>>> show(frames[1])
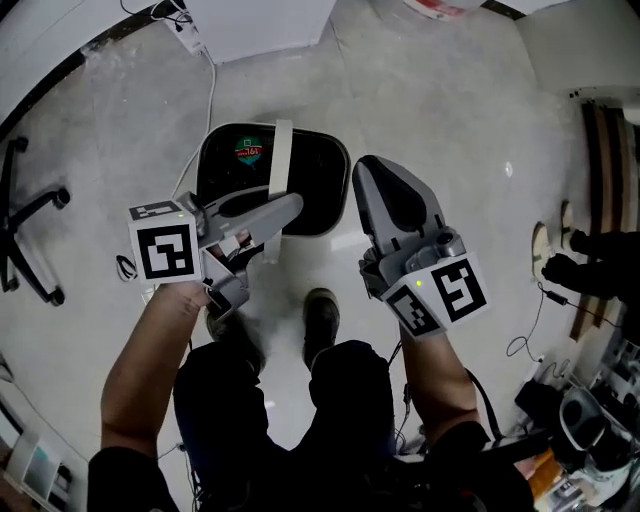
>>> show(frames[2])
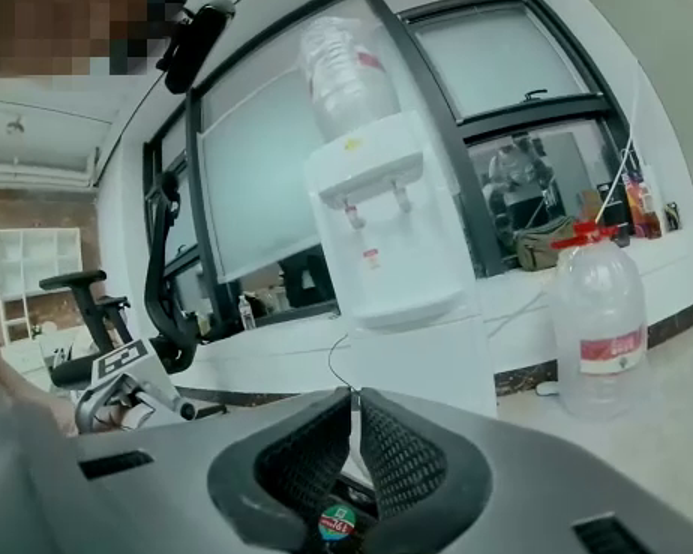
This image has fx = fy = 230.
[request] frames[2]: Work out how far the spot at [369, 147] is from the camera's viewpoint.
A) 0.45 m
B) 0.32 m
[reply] A
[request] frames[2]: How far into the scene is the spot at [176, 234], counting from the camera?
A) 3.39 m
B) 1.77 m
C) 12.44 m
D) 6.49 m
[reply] B
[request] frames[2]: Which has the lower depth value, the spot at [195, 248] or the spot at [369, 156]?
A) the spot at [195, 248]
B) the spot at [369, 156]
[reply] B
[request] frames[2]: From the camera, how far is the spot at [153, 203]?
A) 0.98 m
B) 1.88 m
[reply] B
